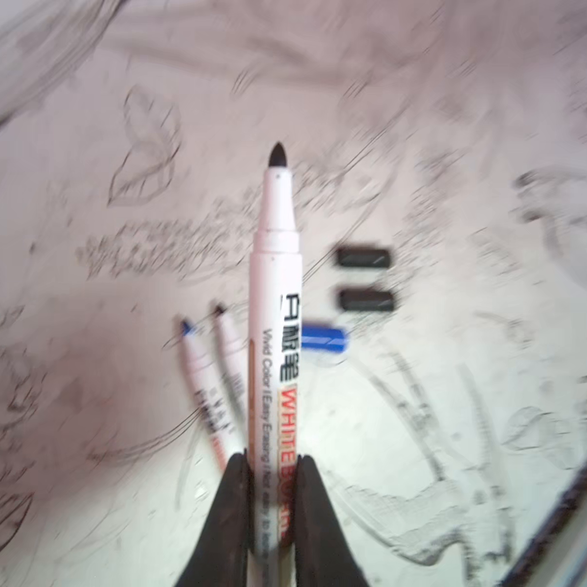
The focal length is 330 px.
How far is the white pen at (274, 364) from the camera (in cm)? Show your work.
Physical size ~ 1.2 cm
Edges: (249, 364), (299, 365)
Apparent size = sqrt((299 - 249)**2 + (365 - 364)**2) = 50 px
Distance from the camera = focal length * physical size / apparent size = 330 * 1.2 / 50 = 7.9 cm
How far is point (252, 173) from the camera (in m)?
0.198
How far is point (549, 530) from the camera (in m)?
0.223
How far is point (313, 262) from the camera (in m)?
0.200
